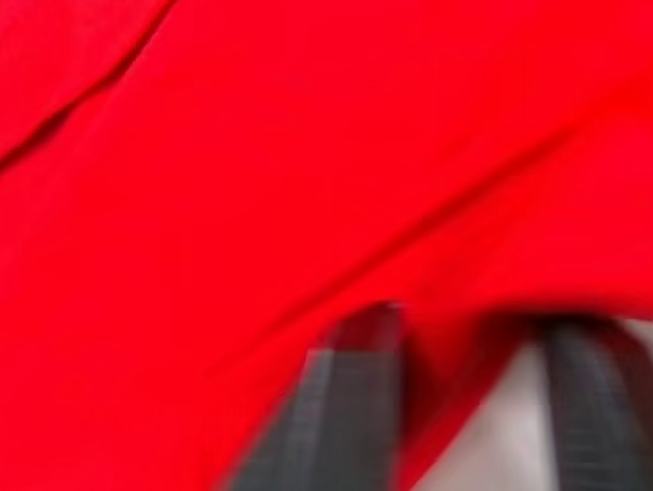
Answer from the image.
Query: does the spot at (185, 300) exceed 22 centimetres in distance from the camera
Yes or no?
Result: No
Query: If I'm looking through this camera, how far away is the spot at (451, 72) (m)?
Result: 0.109 metres
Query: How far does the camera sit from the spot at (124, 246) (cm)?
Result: 15.3 centimetres
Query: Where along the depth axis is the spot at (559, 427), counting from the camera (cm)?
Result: 7.9 centimetres
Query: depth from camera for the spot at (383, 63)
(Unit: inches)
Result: 4.7 inches
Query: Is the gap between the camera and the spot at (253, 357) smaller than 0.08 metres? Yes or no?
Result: No
